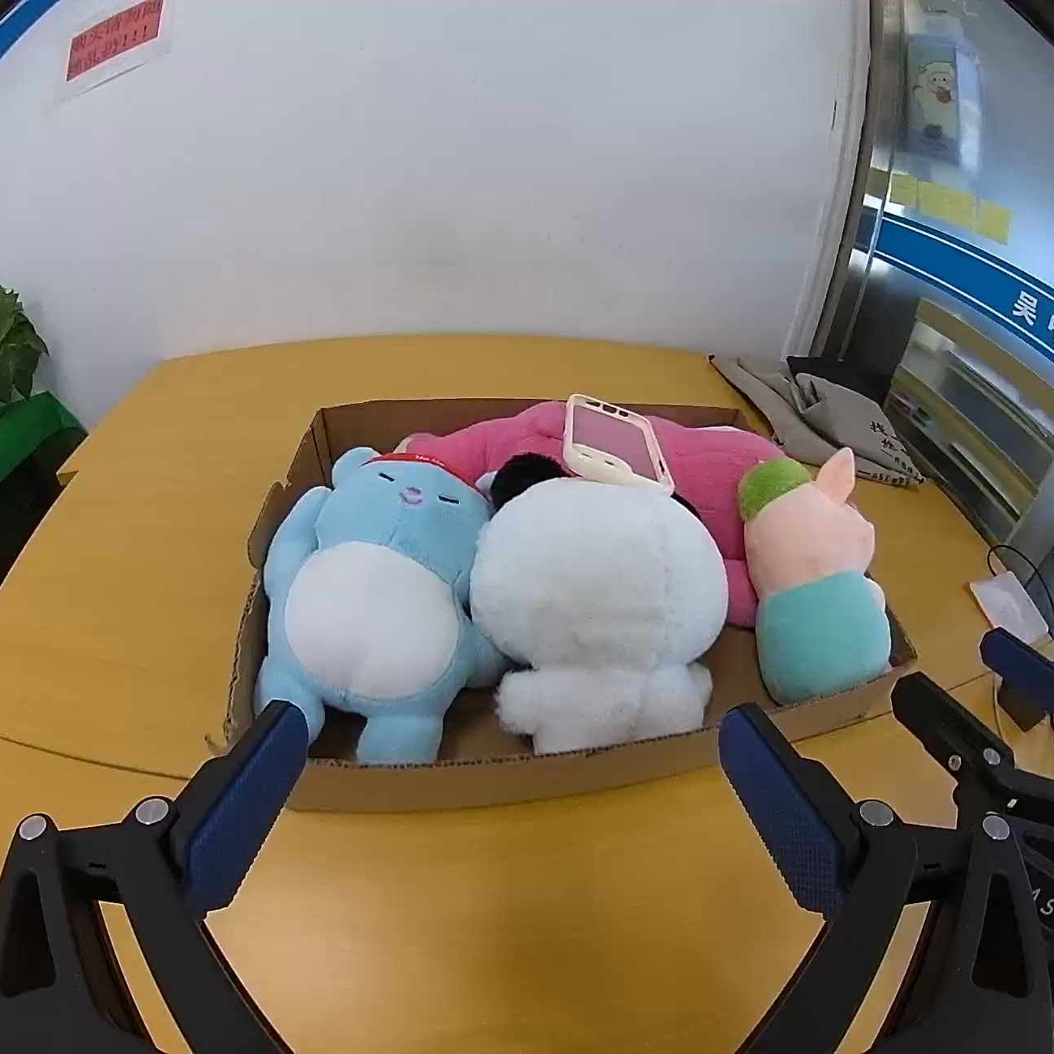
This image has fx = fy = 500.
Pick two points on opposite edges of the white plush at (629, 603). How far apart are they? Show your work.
Physical size ≈ 14.8 cm
Endpoints: (480, 628), (726, 587)
Apparent size = √((726 - 480)² + (628 - 587)²) = 249 px
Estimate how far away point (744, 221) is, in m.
0.719
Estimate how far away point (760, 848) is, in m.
0.257
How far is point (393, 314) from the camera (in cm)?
80.6
